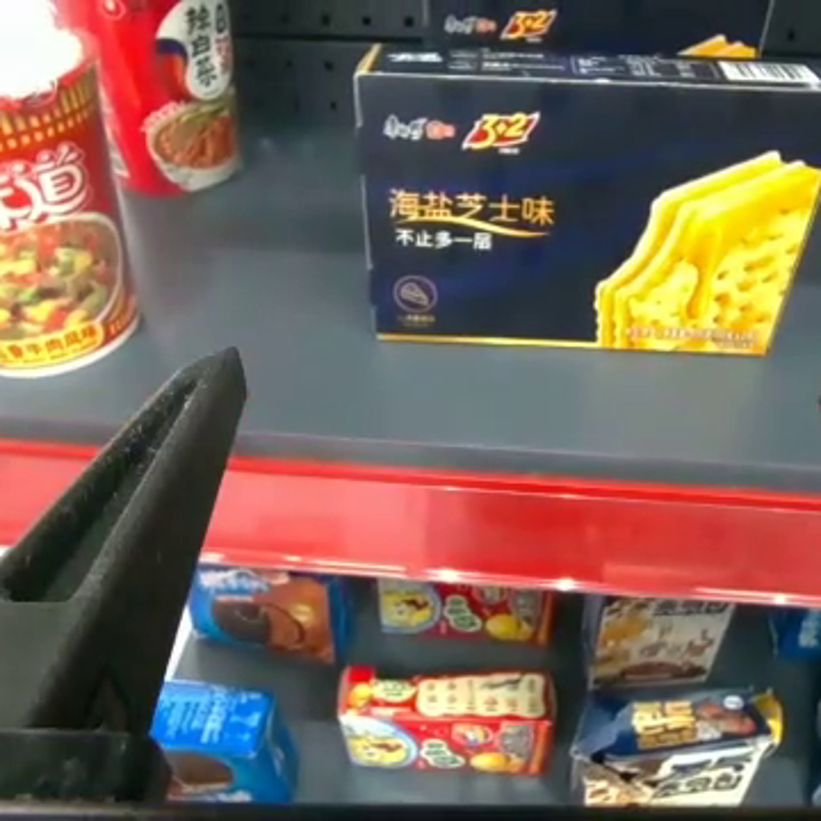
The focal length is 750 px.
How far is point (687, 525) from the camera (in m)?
0.238
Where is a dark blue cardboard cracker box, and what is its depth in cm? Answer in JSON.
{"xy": [594, 185], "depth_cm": 24.4}
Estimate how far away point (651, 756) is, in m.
0.410
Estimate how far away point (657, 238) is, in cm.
25.5
